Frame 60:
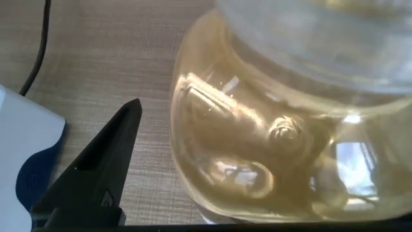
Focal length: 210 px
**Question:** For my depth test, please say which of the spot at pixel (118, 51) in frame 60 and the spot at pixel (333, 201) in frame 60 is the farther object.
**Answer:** the spot at pixel (118, 51) in frame 60

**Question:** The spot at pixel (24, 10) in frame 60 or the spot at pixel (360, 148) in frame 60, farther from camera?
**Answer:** the spot at pixel (24, 10) in frame 60

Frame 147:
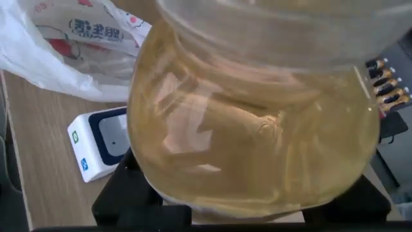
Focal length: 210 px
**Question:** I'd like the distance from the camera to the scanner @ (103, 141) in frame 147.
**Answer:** 31 cm

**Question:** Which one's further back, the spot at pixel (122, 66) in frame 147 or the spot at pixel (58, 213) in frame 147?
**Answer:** the spot at pixel (122, 66) in frame 147

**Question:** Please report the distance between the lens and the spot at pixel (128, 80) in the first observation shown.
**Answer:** 22 cm

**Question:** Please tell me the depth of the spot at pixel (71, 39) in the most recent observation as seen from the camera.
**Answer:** 40 cm

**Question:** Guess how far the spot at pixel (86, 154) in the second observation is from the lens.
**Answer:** 30 cm

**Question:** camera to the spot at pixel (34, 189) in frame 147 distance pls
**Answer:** 28 cm

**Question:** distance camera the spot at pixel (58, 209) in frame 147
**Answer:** 29 cm

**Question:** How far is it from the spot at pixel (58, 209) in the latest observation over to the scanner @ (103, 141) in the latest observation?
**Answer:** 11 cm

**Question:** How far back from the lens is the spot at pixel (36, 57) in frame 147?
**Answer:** 29 cm

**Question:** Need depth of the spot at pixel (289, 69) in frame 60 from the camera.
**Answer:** 22 cm

